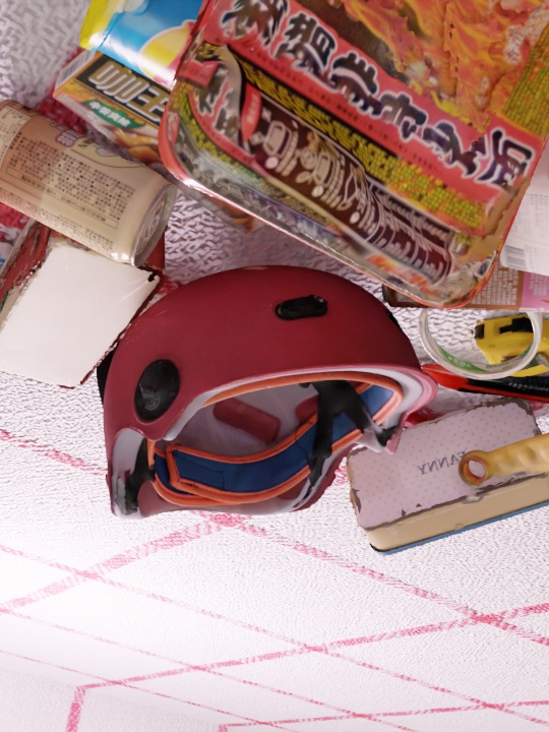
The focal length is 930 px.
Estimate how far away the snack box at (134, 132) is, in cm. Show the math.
Endpoints: (55, 81), (257, 222)
True size ≈ 14.4 cm
Apparent size = √((257 − 55)² + (222 − 81)²) = 246 px
Depth = focal length × true size / apparent size = 930 × 14.4 / 246 = 54.4 cm
